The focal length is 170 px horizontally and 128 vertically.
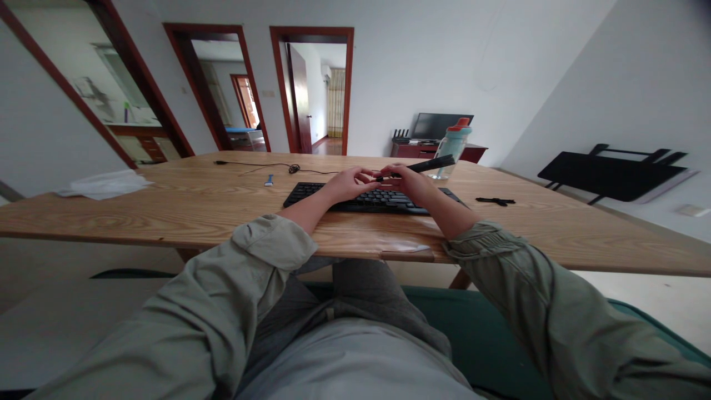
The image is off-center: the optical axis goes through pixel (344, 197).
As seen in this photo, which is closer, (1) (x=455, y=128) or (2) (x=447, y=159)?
(2) (x=447, y=159)

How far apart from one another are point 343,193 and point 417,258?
18.9cm

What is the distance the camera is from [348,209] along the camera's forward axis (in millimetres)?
381

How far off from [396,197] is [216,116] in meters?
3.225

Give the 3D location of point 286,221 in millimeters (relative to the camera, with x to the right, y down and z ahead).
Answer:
(-80, 43, 236)

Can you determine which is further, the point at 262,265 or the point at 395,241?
the point at 395,241

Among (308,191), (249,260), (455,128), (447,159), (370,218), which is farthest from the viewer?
(455,128)

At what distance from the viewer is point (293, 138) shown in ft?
8.731

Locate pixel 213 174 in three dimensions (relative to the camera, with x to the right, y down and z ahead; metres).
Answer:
(-0.439, -0.105, 0.577)

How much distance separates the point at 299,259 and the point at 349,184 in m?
0.188

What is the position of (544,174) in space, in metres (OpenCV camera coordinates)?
(2.375, -0.356, 2.034)

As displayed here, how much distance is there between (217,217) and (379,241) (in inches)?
13.04

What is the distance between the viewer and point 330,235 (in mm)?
311

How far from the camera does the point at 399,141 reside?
239.4cm

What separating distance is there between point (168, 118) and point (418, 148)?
312.2cm

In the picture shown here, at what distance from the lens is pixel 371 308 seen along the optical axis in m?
0.361

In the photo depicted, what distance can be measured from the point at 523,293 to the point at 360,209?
0.903 feet

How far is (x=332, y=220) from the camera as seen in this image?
0.353m

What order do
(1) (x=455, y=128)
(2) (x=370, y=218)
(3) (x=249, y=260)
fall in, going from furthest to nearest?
(1) (x=455, y=128), (2) (x=370, y=218), (3) (x=249, y=260)

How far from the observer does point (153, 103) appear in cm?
182.7

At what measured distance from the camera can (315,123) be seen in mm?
4751

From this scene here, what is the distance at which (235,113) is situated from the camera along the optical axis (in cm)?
547.6
